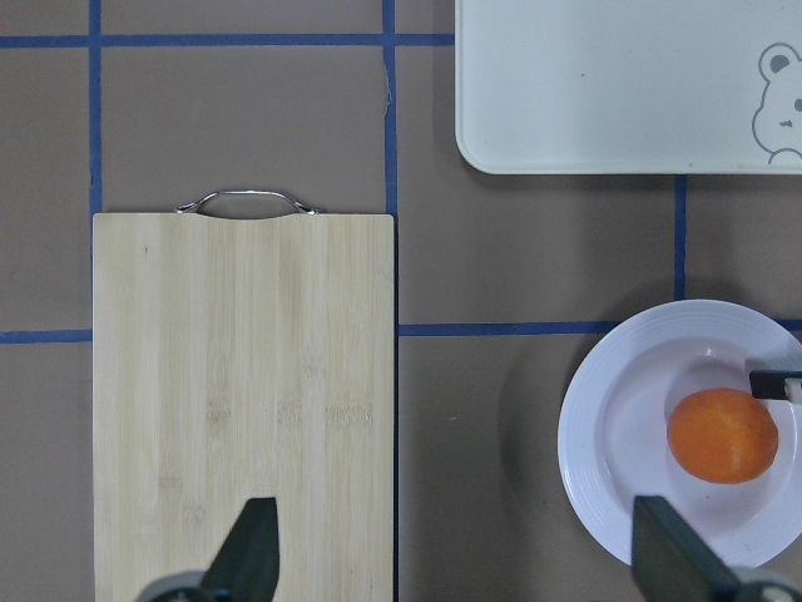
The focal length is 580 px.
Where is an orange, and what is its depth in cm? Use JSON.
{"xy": [722, 432], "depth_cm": 42.1}
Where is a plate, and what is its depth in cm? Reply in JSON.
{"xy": [681, 348], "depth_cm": 46.6}
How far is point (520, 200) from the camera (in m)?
0.48
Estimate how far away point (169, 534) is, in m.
0.47
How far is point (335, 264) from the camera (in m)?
0.47
